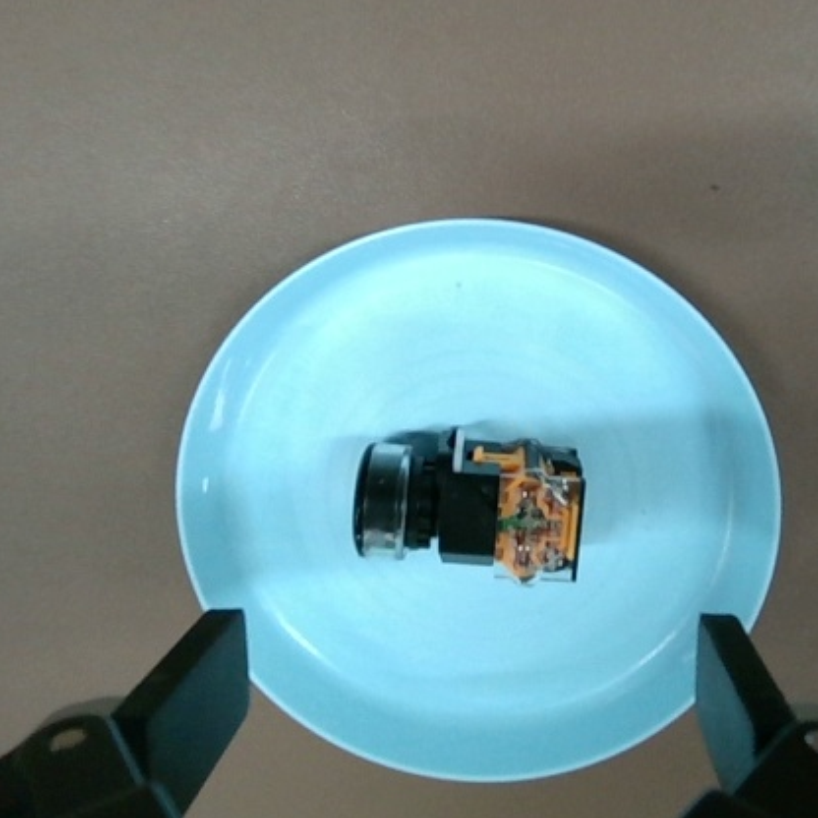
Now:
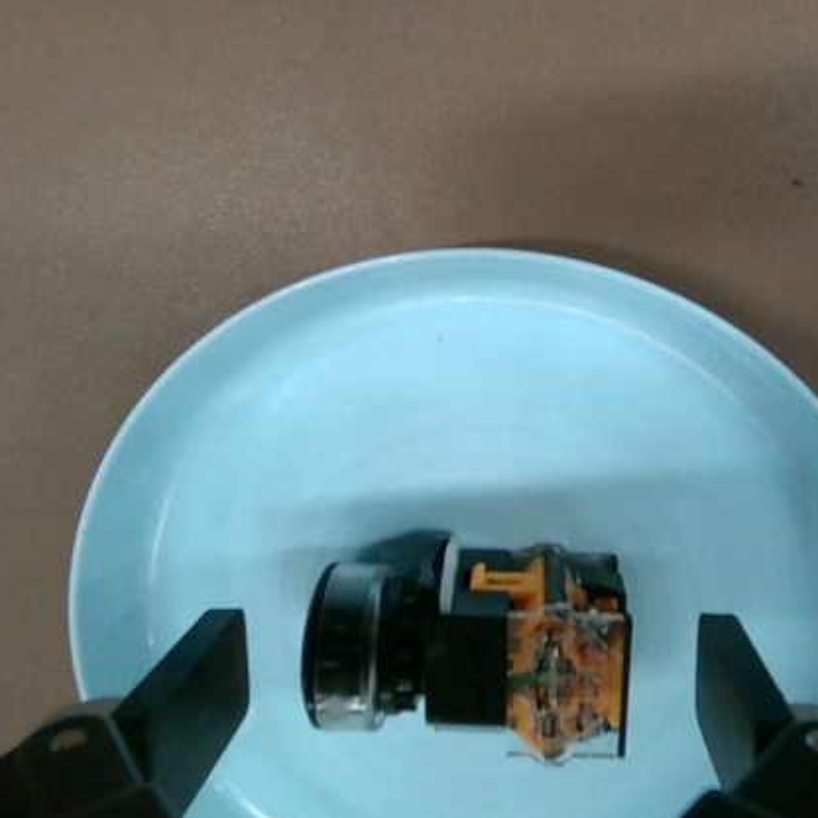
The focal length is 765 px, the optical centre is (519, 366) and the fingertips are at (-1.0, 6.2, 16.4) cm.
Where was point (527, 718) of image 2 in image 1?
[510, 551]
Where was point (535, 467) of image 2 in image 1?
[523, 382]
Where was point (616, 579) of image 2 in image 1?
[576, 460]
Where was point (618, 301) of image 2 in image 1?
[587, 263]
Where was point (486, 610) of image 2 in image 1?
[485, 471]
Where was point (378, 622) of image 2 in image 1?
[407, 482]
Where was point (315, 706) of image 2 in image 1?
[362, 537]
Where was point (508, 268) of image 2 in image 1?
[509, 235]
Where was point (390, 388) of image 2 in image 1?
[419, 319]
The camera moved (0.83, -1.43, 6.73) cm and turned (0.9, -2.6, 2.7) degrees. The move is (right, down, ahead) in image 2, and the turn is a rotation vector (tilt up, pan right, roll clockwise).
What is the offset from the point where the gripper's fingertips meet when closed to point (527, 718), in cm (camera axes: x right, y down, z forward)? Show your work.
In image 1: (510, 551)
Lens distortion: small
Corrected for the turn = (510, 551) rotated by (-0.9, 2.6, -2.7) degrees = (554, 563)
Parallax in y = 563 − 718 = -155 px
Pixels from centre = 563 − 366 = 197 px
Depth = (focal length × move down − pixels from centre × move ahead) ÷ parallax = (765 × (-1.43) − 197 × 6.73) ÷ (-155) = (-1093.95 − 1325.81) ÷ (-155) = -2419.76 ÷ (-155) = 15.6 cm
Right of the camera = (x − centre x) × depth ÷ focal length = (527 − 519) × 15.6 ÷ 765 = 0.2 cm
Down from the camera = (y − centre y) × depth ÷ focal length = (718 − 366) × 15.6 ÷ 765 = 7.2 cm
From the fingertips = (right, down, depth) − fingertips = (0.2, 7.2, 15.6) − (-1.0, 6.2, 16.4) = (1.2, 1.0, -0.8) cm
Would the fingertips close on that exact spot? yes
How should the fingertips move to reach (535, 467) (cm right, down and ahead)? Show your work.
In image 1: (523, 382)
Lens distortion: small
Corrected for the turn = (523, 382) rotated by (-0.9, 2.6, -2.7) degrees = (559, 393)
Parallax in y = 393 − 467 = -74 px
Pixels from centre = 393 − 366 = 27 px
Depth = (focal length × move down − pixels from centre × move ahead) ÷ parallax = (765 × (-1.43) − 27 × 6.73) ÷ (-74) = (-1093.95 − 181.71) ÷ (-74) = -1275.66 ÷ (-74) = 17.2 cm
Right of the camera = (x − centre x) × depth ÷ focal length = (535 − 519) × 17.2 ÷ 765 = 0.4 cm
Down from the camera = (y − centre y) × depth ÷ focal length = (467 − 366) × 17.2 ÷ 765 = 2.3 cm
From the fingertips = (right, down, depth) − fingertips = (0.4, 2.3, 17.2) − (-1.0, 6.2, 16.4) = (1.4, -3.9, 0.8) cm
Would the fingertips close on that exact spot? no
